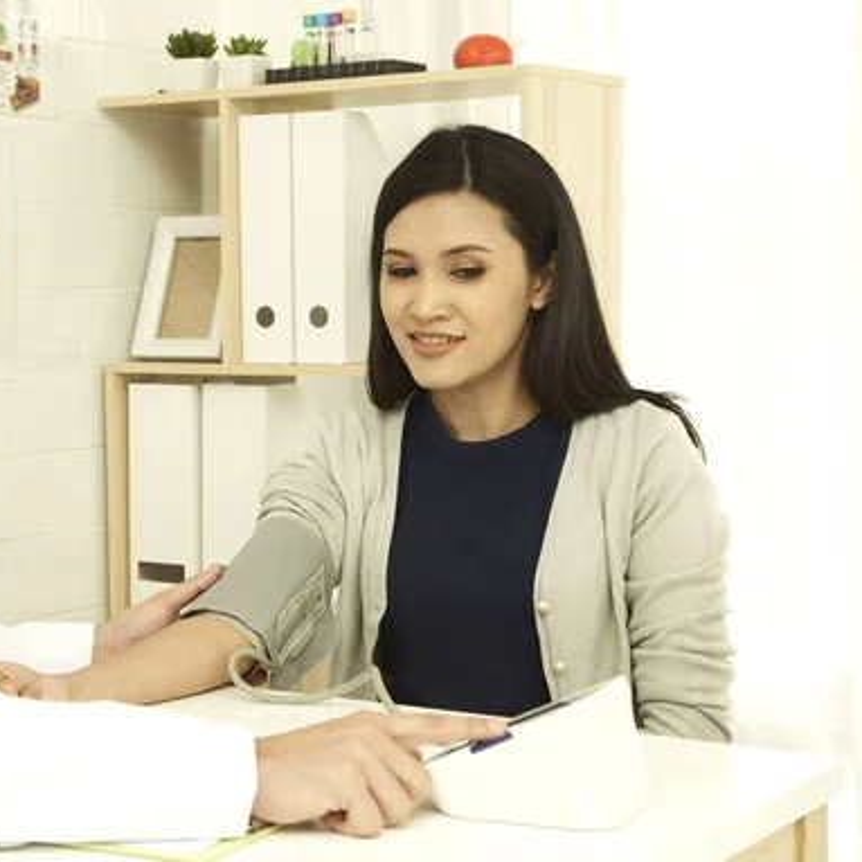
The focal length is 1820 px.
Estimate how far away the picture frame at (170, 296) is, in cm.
380.3
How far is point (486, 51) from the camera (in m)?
3.297
